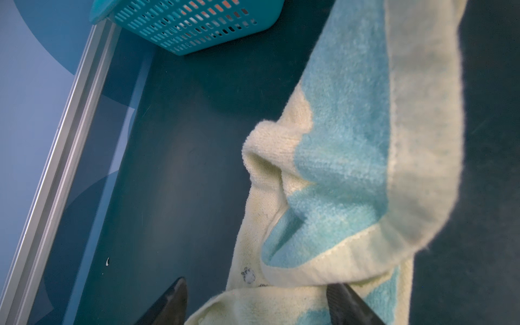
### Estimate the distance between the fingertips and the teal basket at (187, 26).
About 242 mm.

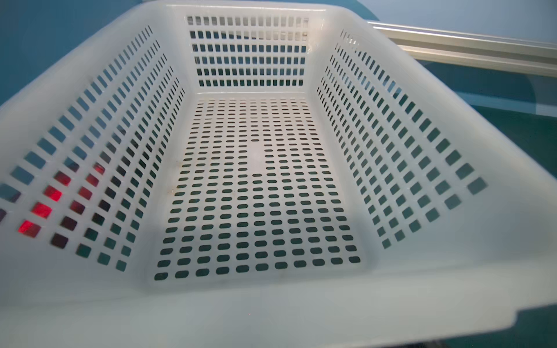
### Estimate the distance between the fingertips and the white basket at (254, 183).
About 135 mm.

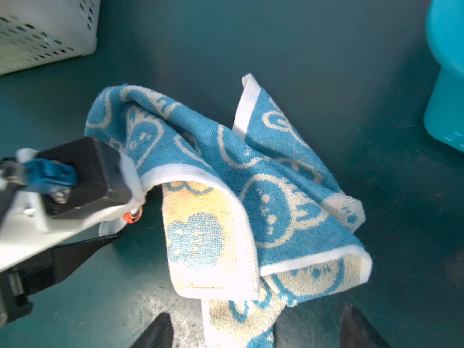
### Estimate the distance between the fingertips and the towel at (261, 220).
About 84 mm.

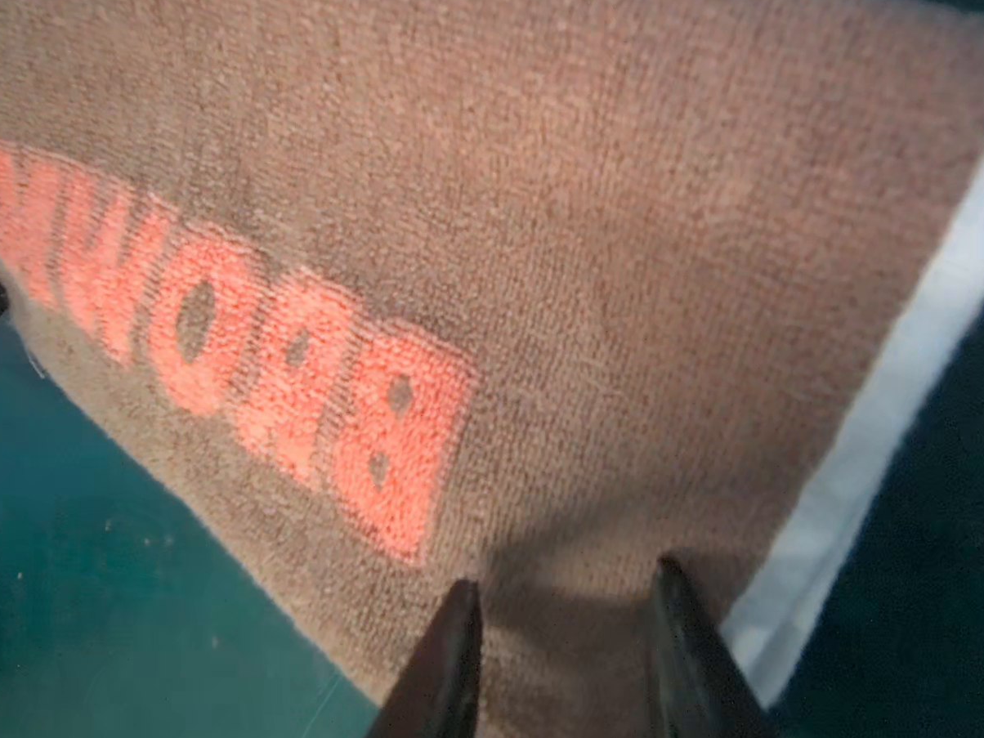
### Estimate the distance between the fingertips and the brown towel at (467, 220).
About 64 mm.

